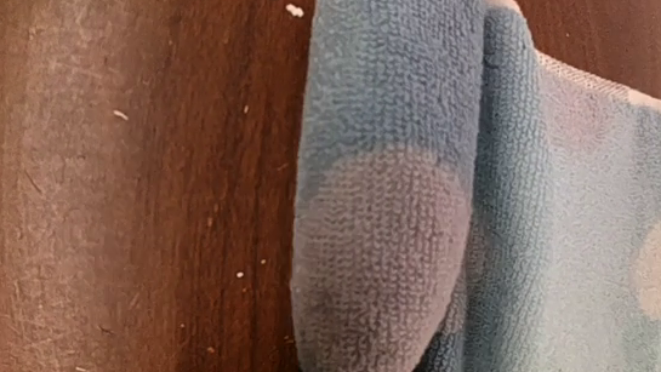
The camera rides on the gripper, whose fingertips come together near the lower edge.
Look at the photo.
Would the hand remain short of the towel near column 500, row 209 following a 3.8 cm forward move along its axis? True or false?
False
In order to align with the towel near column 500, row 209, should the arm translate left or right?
Right
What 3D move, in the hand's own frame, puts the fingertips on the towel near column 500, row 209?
Right 3.6 cm, then up 3.6 cm, then forward 1.7 cm
